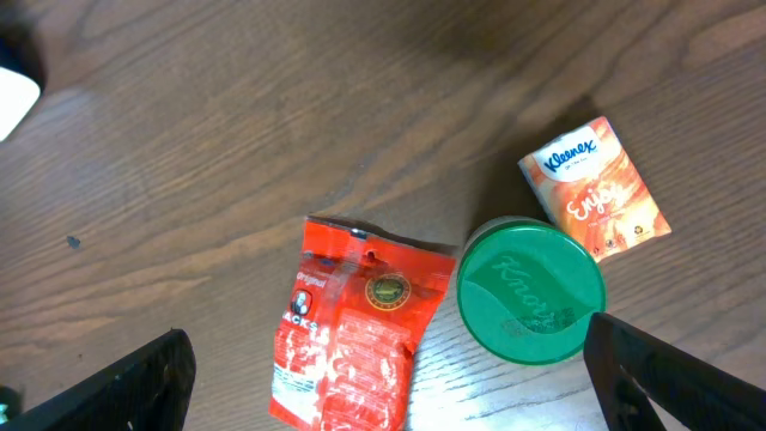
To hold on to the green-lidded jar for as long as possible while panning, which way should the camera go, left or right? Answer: right
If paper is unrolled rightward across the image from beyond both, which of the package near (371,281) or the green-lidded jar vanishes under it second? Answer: the green-lidded jar
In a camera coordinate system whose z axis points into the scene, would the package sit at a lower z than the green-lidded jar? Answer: no
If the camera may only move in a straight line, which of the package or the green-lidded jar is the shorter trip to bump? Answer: the green-lidded jar
